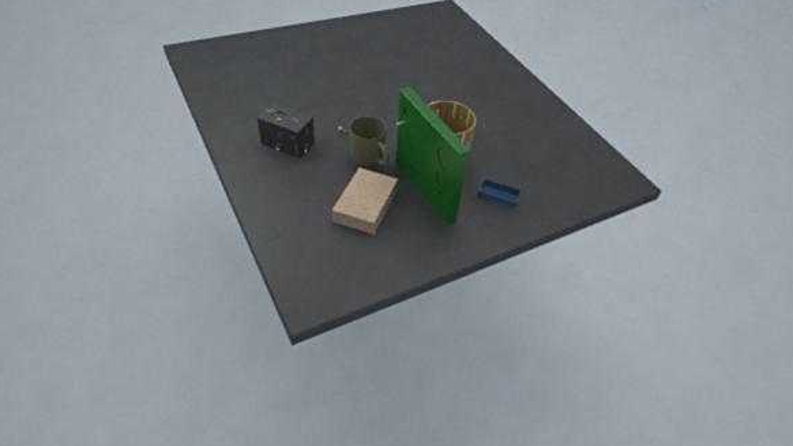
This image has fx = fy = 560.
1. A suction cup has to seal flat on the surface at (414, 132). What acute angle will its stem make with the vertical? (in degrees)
90 degrees.
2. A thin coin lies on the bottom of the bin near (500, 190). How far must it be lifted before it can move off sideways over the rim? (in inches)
0.7 inches.
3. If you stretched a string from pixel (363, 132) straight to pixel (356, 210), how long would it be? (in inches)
8.8 inches.
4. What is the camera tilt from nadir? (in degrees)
42 degrees.
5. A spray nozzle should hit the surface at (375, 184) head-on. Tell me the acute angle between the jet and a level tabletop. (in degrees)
90 degrees.
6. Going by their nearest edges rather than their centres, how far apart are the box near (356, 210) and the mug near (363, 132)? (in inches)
1.2 inches.
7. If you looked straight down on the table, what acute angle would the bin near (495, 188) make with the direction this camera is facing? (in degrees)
72 degrees.
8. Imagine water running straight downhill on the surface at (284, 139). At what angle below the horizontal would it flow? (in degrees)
90 degrees.
